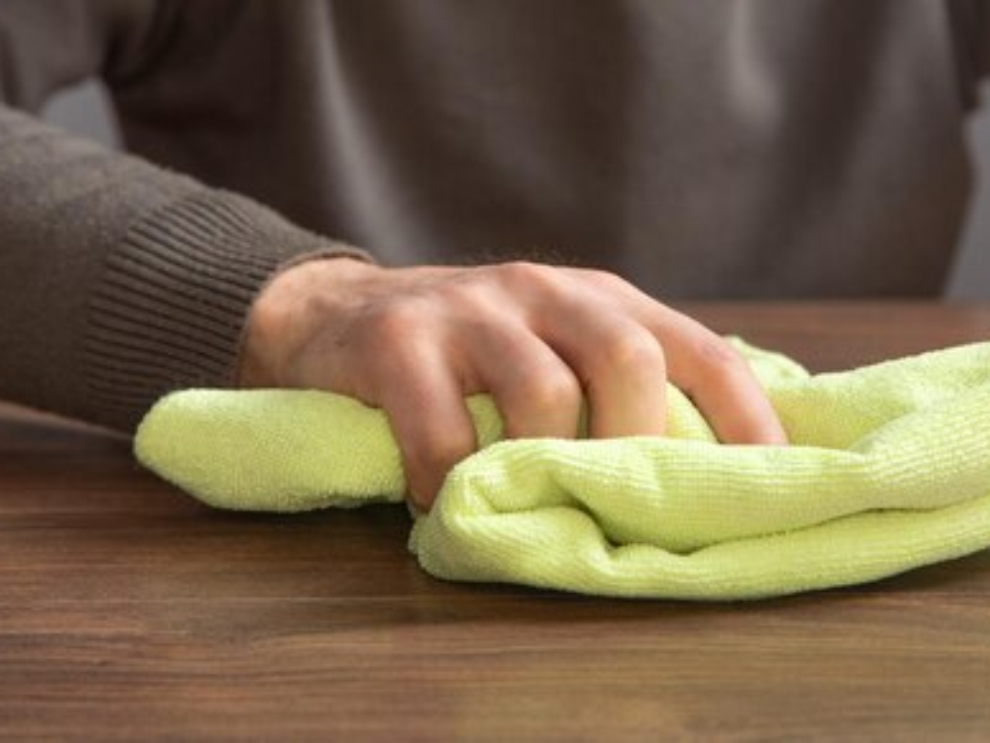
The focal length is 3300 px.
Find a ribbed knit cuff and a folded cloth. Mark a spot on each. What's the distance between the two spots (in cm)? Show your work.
Ribbed knit cuff: pixel (184, 300), depth ≈ 109.3 cm
Folded cloth: pixel (695, 486), depth ≈ 90.1 cm
Offset in the image plane ≈ 17.5 cm
Depth offset = 109.3 − 90.1 = 19.2 cm
Straight-line distance = √(offset in the image plane² + depth offset²) = √(17.5² + 19.2²) = 26.0 cm
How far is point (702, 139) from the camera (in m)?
1.567
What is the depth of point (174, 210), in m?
1.128
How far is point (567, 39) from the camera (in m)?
1.520
